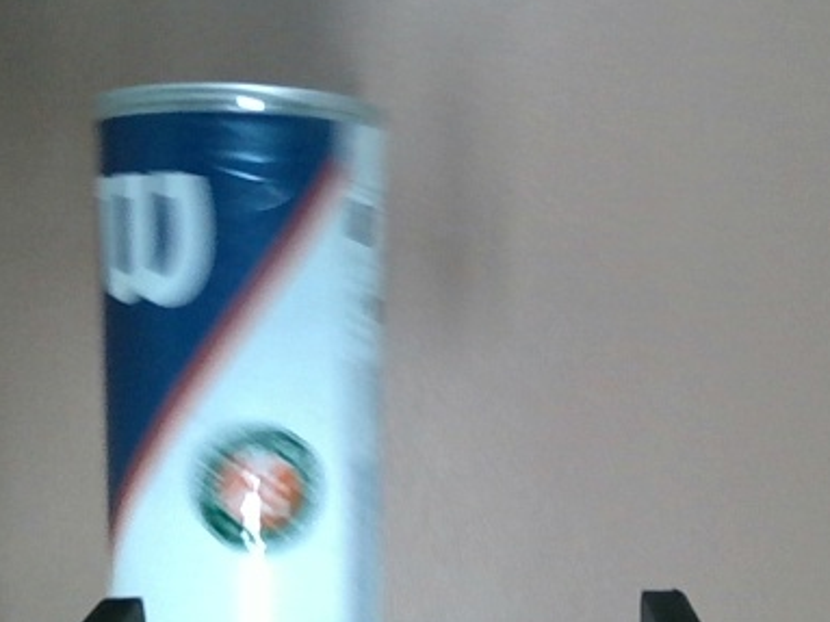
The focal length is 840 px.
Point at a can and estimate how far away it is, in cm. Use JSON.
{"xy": [241, 191], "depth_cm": 16.9}
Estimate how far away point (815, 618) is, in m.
0.314
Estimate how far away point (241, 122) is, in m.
0.167
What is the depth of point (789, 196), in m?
0.295
